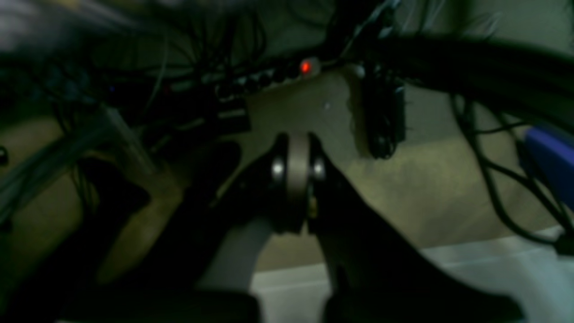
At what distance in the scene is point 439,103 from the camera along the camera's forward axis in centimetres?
33.0

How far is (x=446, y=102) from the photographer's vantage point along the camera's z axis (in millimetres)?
330
